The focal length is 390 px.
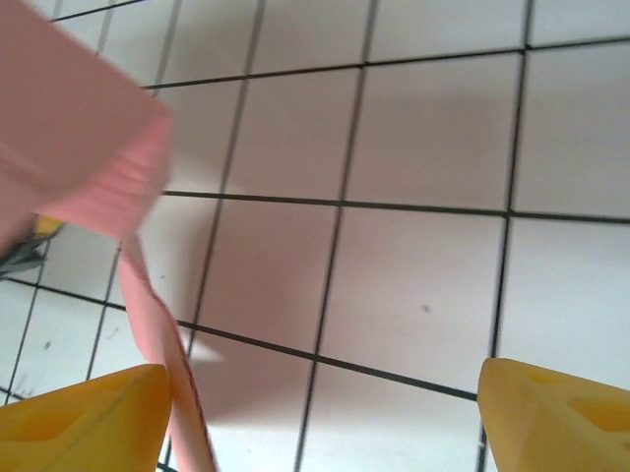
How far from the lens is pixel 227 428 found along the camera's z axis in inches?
10.19

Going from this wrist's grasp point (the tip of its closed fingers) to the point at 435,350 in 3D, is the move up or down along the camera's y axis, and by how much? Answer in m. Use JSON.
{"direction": "down", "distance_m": 0.027}

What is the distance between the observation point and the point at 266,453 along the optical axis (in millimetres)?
244

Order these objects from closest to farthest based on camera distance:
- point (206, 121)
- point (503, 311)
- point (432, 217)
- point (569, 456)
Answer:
point (569, 456)
point (503, 311)
point (432, 217)
point (206, 121)

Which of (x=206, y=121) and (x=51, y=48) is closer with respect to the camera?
(x=51, y=48)

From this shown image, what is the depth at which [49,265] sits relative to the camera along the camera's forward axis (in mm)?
371

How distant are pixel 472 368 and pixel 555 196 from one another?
10.2 centimetres

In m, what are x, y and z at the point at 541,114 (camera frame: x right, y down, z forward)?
(0.128, -0.071, 0.217)

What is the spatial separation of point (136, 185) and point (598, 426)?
125 millimetres

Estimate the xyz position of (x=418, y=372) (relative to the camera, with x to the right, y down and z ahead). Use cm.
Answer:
(5.8, 7.4, 21.7)

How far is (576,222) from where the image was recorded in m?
0.200

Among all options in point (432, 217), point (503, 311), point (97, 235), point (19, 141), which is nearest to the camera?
point (19, 141)

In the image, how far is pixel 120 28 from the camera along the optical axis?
0.397m

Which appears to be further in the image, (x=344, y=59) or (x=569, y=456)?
(x=344, y=59)

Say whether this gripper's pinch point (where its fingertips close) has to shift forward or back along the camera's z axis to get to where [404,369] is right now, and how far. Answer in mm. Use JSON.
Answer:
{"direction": "forward", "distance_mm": 128}

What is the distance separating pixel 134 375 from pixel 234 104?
0.269 m

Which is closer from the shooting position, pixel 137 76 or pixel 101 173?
pixel 101 173

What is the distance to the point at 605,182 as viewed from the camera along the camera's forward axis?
19.8 centimetres

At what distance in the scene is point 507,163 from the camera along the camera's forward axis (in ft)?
0.719

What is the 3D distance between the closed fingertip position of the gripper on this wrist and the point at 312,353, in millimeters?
157

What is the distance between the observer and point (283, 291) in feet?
0.859

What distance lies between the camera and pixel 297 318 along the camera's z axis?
0.833 ft

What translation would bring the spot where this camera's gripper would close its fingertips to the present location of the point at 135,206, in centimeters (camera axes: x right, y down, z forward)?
(-6.0, -4.5, 3.1)

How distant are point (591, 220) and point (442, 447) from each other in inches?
5.57

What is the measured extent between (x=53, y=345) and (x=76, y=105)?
1.101 feet

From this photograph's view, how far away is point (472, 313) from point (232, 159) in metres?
0.203

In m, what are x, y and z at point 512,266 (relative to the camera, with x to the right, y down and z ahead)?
(0.106, 0.014, 0.208)
